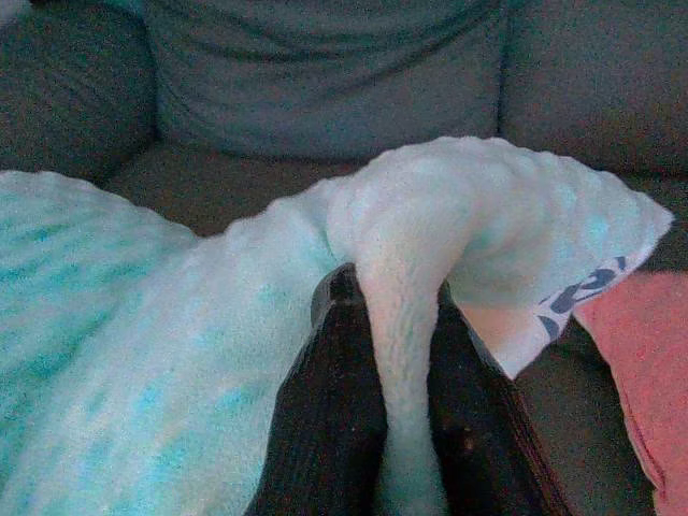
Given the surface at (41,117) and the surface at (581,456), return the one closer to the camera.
surface at (581,456)
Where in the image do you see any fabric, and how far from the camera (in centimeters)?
(404,278), 7.0 centimeters
